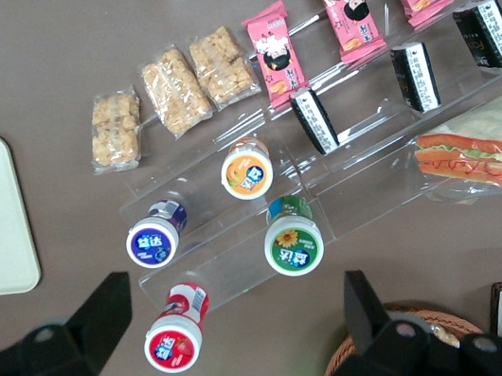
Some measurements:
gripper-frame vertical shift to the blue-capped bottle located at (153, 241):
down by 3 inches
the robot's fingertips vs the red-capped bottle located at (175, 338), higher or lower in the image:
higher
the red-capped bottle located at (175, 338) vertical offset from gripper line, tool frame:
down by 6 inches
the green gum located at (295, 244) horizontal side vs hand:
right
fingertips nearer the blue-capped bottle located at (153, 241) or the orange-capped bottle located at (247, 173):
the orange-capped bottle
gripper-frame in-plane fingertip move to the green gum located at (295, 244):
right by 1 inch / down by 2 inches
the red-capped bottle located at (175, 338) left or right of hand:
left
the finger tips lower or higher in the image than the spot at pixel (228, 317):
higher
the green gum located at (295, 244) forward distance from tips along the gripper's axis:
7 inches
